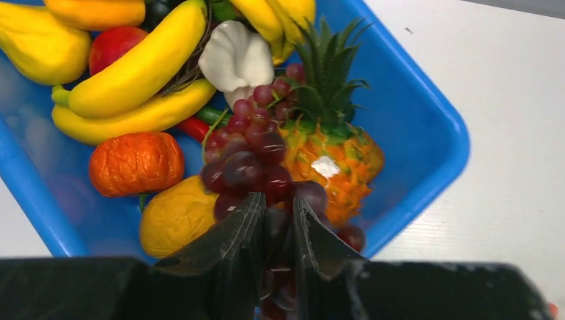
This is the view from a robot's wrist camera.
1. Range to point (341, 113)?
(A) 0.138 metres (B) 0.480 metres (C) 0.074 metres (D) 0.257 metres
D
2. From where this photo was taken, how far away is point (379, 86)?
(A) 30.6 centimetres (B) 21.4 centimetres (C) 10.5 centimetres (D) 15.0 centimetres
A
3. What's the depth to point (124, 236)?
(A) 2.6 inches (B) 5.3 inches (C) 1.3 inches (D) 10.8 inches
D
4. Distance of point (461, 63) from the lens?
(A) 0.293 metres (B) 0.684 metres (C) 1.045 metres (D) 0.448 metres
D
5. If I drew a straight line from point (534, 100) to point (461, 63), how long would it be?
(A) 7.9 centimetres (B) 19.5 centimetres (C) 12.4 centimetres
C
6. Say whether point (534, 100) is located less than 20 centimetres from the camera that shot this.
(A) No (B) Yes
A
